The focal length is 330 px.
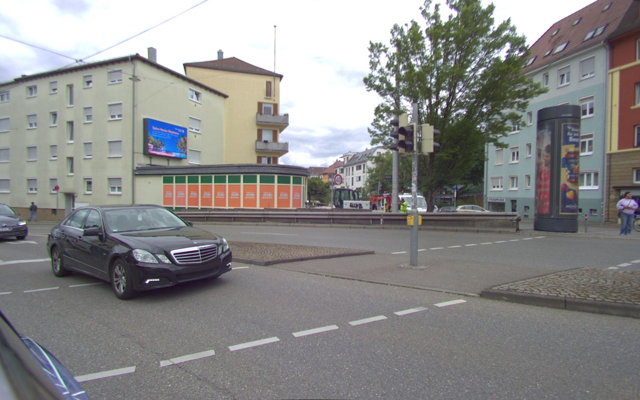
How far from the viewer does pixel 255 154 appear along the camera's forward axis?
119 feet

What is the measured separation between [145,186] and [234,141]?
1225 centimetres

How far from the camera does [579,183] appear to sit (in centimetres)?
1278

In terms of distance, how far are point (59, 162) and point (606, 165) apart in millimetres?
46769

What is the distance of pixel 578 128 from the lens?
502 inches

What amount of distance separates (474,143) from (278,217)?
10.4 meters

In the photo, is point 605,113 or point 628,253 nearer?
point 628,253

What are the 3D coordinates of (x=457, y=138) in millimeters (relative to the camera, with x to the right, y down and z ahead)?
(6368, -2615, 14875)

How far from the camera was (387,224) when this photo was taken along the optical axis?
15.9 metres

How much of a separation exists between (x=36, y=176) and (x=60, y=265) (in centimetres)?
3136

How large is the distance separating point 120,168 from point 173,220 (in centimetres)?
2299

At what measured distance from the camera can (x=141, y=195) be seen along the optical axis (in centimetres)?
2563

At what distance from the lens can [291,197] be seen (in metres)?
22.7

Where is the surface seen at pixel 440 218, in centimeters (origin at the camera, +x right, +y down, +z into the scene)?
(552, 86, 1469)

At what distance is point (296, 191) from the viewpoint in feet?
75.6

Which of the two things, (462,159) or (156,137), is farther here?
(156,137)

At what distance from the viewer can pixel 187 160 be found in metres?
30.6

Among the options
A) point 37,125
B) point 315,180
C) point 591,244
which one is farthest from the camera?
point 315,180

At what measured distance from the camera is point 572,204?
12.7 metres

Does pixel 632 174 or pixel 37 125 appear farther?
pixel 37 125

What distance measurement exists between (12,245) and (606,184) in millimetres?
38526

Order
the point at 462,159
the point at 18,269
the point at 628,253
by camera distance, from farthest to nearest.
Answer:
1. the point at 462,159
2. the point at 628,253
3. the point at 18,269

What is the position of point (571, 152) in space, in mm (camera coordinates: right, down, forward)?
(9771, -1712, 12650)
